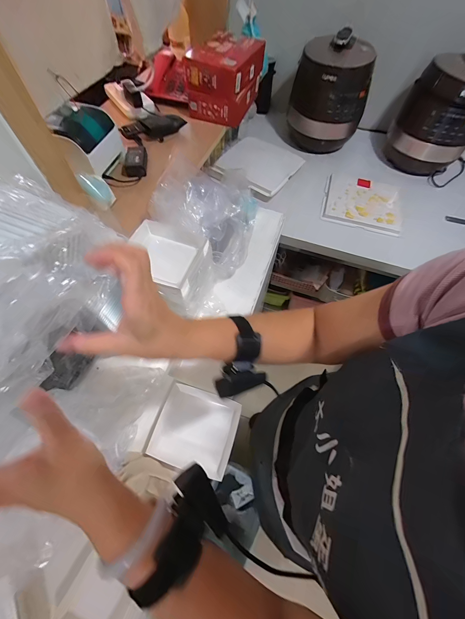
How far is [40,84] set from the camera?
1.683ft

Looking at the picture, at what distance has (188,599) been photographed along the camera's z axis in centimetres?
20.7

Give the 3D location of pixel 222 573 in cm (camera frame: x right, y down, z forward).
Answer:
(-0.9, 24.4, 23.4)

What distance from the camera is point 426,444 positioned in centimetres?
19.6

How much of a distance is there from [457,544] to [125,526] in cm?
23.4

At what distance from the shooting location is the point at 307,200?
38.43 inches

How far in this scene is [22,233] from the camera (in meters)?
0.261

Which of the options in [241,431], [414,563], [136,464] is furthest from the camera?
[241,431]

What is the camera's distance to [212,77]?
27.94 inches

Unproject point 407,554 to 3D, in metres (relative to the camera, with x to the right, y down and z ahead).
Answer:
(0.123, 0.171, 0.177)

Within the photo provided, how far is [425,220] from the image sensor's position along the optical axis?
3.982 ft

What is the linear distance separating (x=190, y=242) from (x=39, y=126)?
0.299 metres

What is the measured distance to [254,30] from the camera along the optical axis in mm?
892

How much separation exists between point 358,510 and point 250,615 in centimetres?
12.8

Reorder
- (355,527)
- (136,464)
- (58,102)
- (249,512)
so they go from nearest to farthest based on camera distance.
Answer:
(355,527)
(136,464)
(58,102)
(249,512)

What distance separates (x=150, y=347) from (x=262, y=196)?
0.844 metres

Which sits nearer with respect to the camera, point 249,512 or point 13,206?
point 13,206

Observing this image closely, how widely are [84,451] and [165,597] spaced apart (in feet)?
0.436

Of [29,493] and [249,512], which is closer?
[29,493]

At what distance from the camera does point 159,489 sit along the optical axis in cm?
40.2

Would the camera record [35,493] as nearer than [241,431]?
Yes

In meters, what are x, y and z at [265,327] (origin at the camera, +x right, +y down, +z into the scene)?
(0.048, 0.027, 0.368)

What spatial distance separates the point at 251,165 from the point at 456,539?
1.247 m
